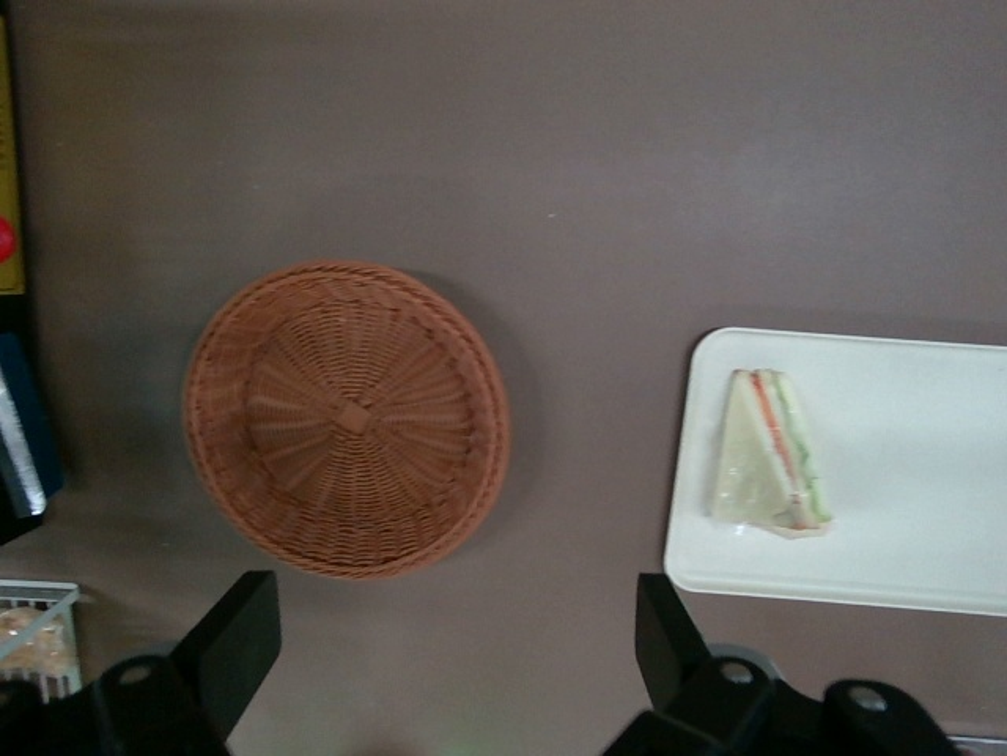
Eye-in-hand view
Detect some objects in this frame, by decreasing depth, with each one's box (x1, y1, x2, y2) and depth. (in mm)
- white plastic basket: [0, 580, 82, 702]; 632 mm
- wrapped bread: [0, 606, 76, 677]; 628 mm
- wrapped sandwich: [711, 370, 832, 537]; 579 mm
- brown wicker basket: [184, 261, 510, 578]; 578 mm
- white rectangular tray: [664, 328, 1007, 616]; 565 mm

